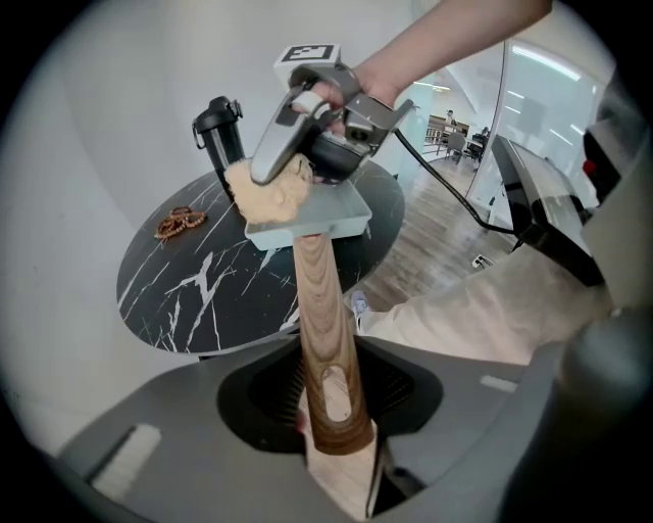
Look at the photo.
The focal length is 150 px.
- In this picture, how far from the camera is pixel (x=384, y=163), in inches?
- about 61.7 in
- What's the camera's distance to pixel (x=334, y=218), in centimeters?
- about 23.5 cm
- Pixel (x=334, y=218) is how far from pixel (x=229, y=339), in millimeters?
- about 212 mm
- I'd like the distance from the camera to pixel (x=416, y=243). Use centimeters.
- about 117.3 cm
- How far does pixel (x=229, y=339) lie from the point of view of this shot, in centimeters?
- about 13.2 cm
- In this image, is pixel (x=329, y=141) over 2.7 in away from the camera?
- yes
